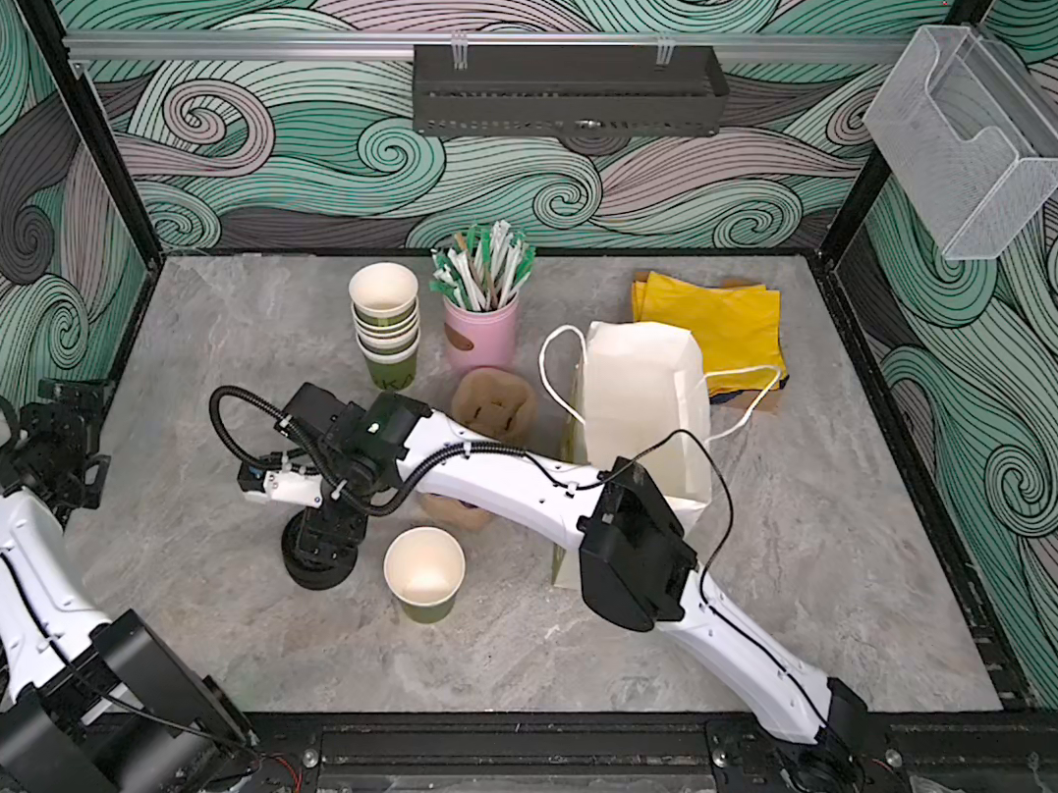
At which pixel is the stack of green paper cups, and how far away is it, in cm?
(384, 298), 96.5 cm
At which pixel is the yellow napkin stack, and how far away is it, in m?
(740, 331), 1.077 m
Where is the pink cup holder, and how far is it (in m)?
(473, 338), 0.994 m
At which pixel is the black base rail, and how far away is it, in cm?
(671, 758), 76.0 cm
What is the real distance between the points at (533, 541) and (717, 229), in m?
0.659
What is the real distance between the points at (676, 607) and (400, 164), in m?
0.786
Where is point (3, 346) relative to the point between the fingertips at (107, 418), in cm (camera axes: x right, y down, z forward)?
-17.0, -7.6, 8.4
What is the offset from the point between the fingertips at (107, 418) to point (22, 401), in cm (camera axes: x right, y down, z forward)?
-17.0, -0.3, 12.1
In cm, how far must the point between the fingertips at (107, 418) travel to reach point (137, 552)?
21.1
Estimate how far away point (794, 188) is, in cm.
118.9
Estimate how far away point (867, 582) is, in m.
0.873
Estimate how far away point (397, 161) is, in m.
1.143
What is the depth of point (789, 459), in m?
0.982
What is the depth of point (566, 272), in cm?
121.4
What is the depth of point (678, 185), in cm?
118.1
